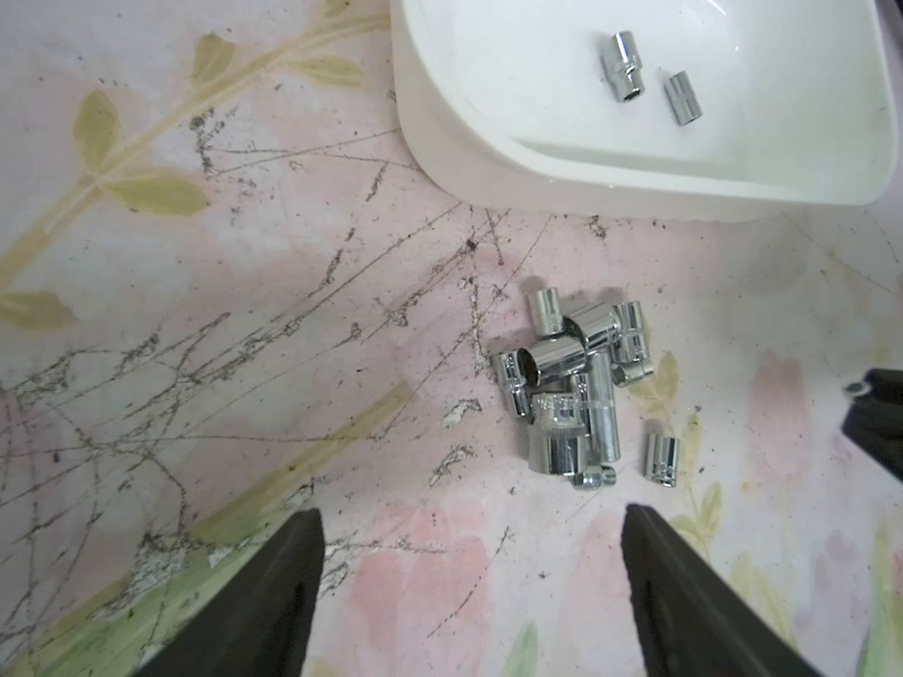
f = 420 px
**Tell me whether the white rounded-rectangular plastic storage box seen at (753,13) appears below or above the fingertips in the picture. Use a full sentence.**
In the picture, the white rounded-rectangular plastic storage box seen at (753,13) is above the fingertips.

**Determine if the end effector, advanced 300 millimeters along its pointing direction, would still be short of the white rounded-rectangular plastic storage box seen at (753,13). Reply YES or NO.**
NO

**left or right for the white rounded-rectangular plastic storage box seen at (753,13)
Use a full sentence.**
With respect to the fingers, the white rounded-rectangular plastic storage box seen at (753,13) is located on the right.

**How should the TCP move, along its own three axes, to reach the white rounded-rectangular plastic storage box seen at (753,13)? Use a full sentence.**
The TCP reaches the white rounded-rectangular plastic storage box seen at (753,13) after a tool-frame translation of 166 millimeters to the right, 119 millimeters up and 227 millimeters forward.

